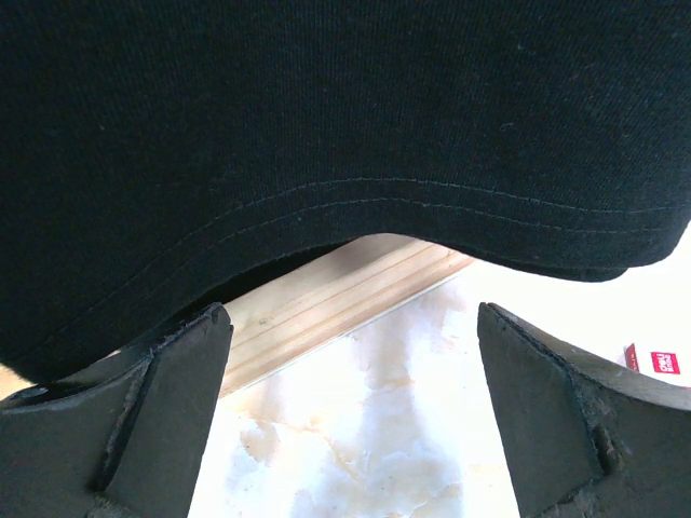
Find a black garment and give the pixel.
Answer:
[324,108]

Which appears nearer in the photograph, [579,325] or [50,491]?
[50,491]

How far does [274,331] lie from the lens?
19.8cm

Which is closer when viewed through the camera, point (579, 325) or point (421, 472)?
point (421, 472)

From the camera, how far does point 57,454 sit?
64mm

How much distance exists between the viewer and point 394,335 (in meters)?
0.227

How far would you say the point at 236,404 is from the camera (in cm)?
21.6

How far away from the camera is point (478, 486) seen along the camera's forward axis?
18.0 cm

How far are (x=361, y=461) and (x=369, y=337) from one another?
0.062 meters

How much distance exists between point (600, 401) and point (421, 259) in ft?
0.477

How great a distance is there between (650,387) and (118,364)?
106mm

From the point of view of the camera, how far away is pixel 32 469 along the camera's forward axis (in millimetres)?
61

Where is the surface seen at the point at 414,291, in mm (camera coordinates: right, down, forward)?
(35, 18, 237)

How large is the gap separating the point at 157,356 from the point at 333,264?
0.347ft

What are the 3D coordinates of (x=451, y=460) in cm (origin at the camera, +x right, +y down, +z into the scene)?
(4.5, 9.0, 18.7)

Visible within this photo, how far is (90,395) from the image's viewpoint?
0.072m

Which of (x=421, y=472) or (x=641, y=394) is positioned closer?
(x=641, y=394)

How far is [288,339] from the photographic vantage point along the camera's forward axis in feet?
0.685
